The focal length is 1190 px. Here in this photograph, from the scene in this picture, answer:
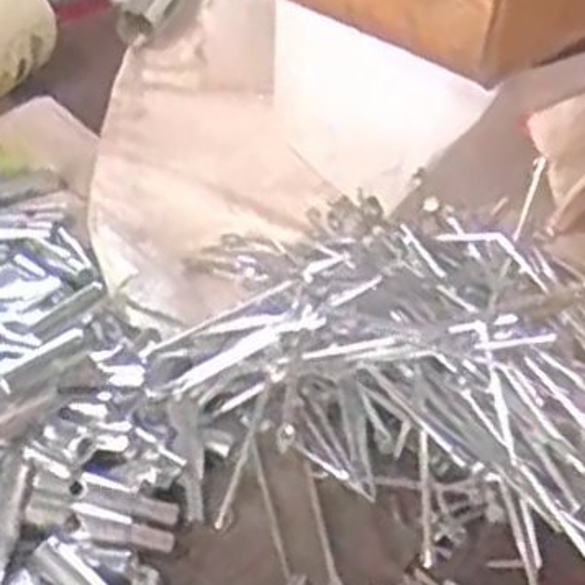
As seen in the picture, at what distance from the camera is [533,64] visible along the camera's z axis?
1.763 ft

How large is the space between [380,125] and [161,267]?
5.25 inches

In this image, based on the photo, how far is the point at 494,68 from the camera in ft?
1.75

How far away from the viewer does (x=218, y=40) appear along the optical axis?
0.69 meters

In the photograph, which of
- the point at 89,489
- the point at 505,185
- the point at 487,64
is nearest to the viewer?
the point at 89,489

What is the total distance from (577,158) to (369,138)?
0.10m

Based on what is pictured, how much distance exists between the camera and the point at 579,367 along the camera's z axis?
1.464ft

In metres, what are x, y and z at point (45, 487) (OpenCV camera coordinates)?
(-0.084, 0.066, 0.404)

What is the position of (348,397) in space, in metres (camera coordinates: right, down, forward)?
(0.021, 0.040, 0.453)

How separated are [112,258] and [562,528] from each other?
0.23m

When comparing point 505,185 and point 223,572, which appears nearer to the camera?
point 223,572

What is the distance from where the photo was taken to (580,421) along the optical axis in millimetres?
429

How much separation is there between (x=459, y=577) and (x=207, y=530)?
0.298 ft

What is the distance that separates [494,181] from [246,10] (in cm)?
17.4

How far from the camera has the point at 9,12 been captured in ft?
2.20

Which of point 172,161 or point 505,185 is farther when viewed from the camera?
point 172,161

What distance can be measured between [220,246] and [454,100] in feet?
0.42

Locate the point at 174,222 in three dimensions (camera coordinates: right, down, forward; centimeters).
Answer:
(-5.8, -3.5, 58.8)

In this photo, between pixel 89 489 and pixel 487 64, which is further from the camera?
pixel 487 64

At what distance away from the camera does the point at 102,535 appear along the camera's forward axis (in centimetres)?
40.0

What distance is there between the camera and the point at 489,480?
41.6 cm

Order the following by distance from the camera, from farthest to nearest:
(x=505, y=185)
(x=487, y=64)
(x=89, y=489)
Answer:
(x=505, y=185), (x=487, y=64), (x=89, y=489)

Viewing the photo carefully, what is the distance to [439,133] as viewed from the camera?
1.827 ft
